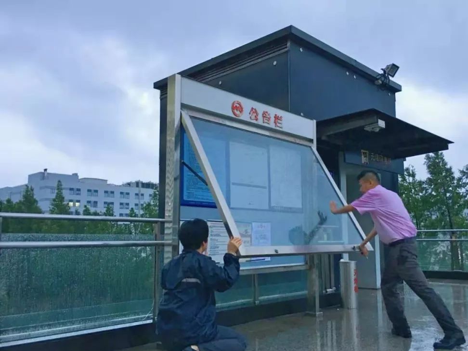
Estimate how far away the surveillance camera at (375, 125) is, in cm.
602.7
